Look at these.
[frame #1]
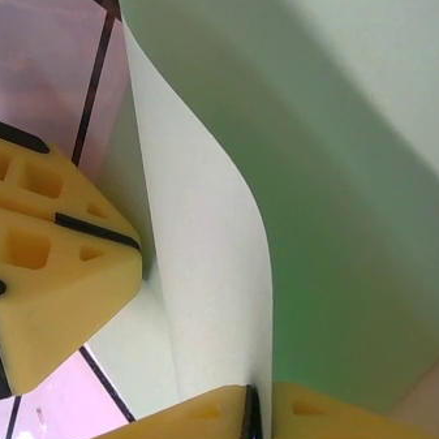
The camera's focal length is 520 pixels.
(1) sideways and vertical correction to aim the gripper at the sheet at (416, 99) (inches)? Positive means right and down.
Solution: [1.0, -2.1]
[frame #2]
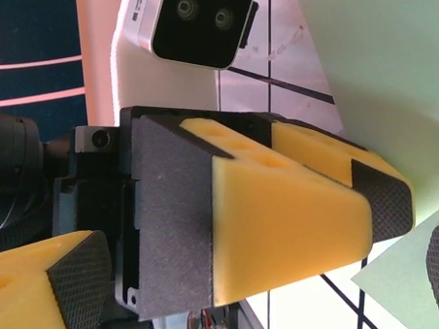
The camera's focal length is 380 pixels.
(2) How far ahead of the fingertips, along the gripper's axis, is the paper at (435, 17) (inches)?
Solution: 2.4
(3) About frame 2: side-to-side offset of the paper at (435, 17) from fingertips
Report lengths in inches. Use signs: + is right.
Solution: 2.3
